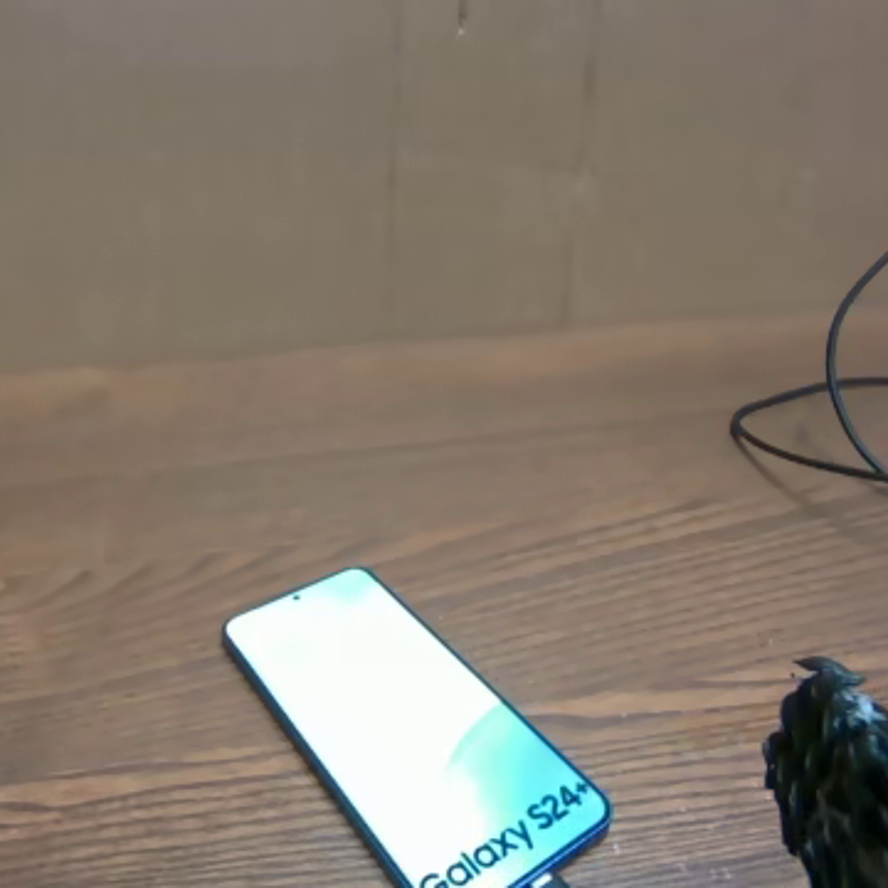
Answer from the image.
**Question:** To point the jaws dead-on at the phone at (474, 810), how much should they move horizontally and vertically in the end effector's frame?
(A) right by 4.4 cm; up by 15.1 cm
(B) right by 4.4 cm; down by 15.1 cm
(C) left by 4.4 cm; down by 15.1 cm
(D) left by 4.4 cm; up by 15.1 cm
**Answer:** (B) right by 4.4 cm; down by 15.1 cm

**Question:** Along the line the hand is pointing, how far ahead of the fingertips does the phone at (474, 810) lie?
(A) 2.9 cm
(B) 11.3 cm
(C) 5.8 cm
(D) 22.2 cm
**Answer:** (B) 11.3 cm

